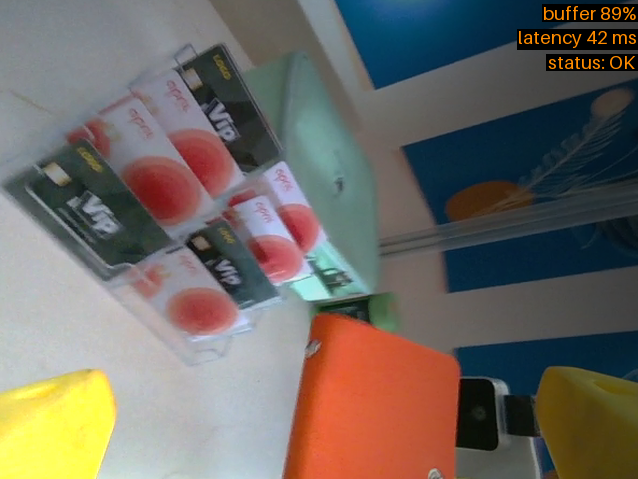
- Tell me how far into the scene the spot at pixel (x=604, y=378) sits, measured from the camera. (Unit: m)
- I'd estimate 0.08 m.
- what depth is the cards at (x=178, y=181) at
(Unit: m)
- About 0.27 m.
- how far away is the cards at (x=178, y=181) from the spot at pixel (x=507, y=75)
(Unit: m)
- Straight line: 0.51 m.
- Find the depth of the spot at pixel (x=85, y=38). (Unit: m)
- Looks like 0.31 m.
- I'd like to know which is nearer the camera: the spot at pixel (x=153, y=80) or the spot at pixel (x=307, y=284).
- Looks like the spot at pixel (x=153, y=80).
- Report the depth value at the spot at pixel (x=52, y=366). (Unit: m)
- Its depth is about 0.24 m.
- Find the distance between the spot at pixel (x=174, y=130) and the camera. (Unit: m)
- Around 0.26 m.
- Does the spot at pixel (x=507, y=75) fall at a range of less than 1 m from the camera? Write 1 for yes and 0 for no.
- 1
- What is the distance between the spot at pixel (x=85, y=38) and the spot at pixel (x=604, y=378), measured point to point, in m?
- Roughly 0.37 m in a straight line.
